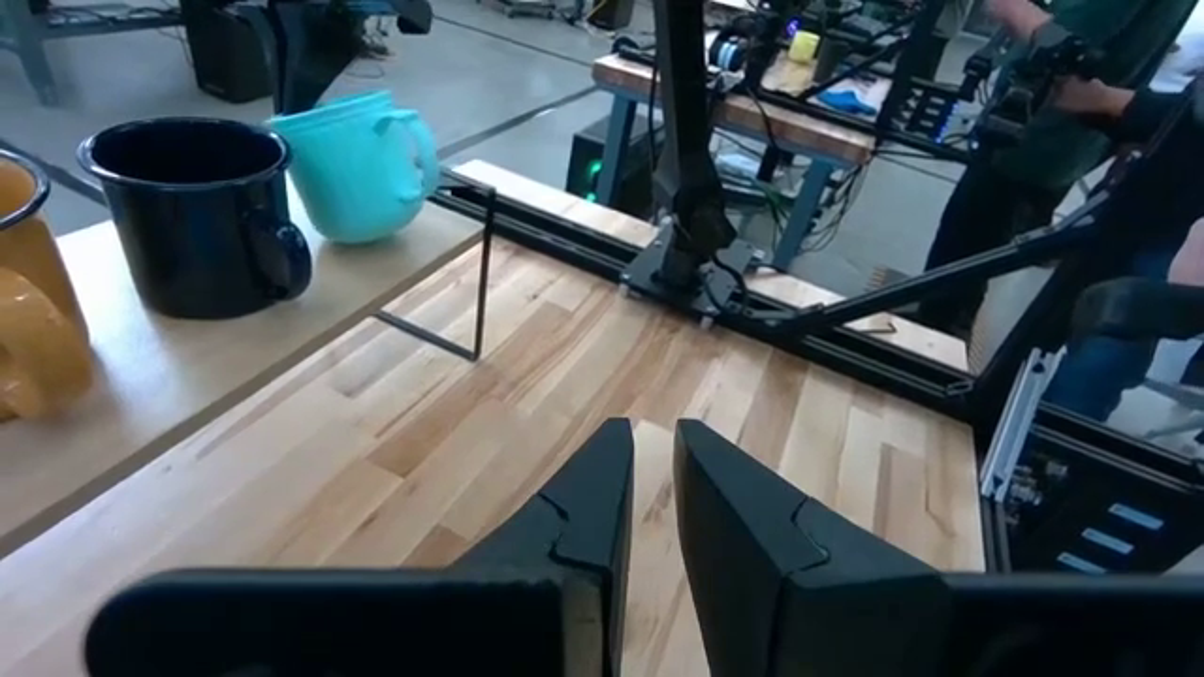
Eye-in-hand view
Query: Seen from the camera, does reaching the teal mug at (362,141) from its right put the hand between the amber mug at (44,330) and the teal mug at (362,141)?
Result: no
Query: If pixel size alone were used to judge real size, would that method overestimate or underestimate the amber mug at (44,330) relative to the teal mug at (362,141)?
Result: overestimate
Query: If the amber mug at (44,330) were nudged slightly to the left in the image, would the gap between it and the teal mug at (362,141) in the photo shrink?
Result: no
